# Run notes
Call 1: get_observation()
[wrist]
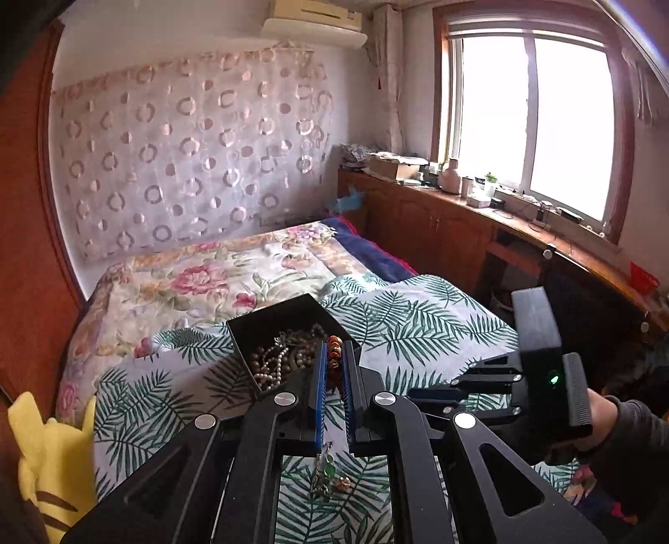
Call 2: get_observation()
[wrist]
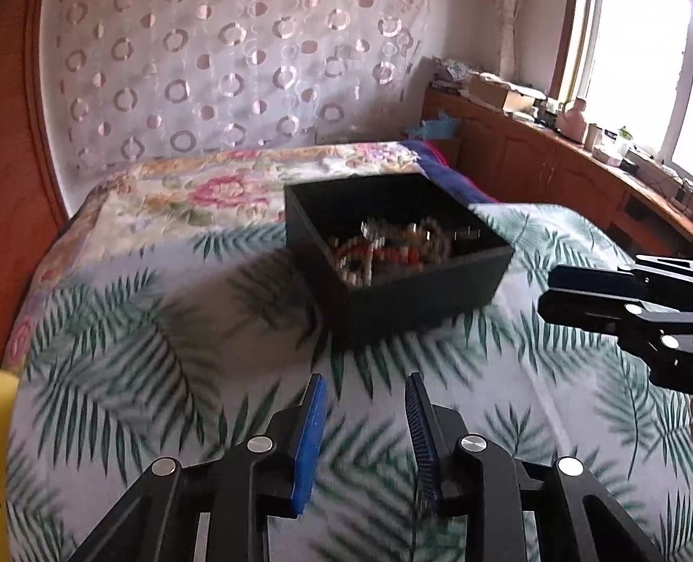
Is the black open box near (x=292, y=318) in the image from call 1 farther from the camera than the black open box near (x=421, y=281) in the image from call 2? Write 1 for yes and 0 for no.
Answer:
1
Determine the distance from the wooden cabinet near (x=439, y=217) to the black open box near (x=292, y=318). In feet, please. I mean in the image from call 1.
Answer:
4.5 feet
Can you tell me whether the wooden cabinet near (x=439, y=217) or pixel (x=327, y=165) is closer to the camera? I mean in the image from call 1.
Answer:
the wooden cabinet near (x=439, y=217)
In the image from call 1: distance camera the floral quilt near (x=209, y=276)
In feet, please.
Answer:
3.4 feet
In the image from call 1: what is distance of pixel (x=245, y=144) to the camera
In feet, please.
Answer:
5.5 feet
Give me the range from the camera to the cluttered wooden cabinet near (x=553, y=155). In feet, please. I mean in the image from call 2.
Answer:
3.9 feet
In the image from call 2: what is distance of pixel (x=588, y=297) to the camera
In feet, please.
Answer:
0.4 feet
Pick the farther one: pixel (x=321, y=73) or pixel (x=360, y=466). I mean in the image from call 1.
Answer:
pixel (x=321, y=73)
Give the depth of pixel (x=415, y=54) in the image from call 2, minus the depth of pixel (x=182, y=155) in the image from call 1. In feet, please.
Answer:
0.8 feet
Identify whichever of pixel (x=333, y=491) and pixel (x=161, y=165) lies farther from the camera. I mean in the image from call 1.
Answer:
pixel (x=161, y=165)
